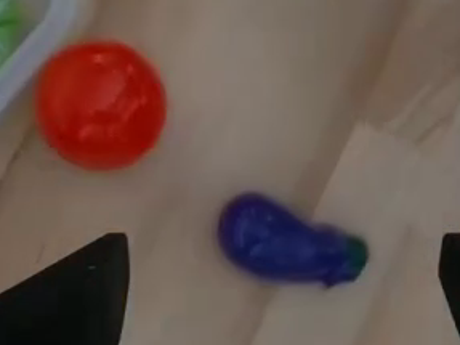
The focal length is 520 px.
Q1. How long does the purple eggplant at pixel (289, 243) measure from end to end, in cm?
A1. around 7.0 cm

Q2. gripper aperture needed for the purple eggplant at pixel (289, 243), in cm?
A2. around 3.0 cm

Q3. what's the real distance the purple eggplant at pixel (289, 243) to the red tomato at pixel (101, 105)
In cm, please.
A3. around 9.7 cm

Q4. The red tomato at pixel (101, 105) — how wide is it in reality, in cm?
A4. around 5.1 cm

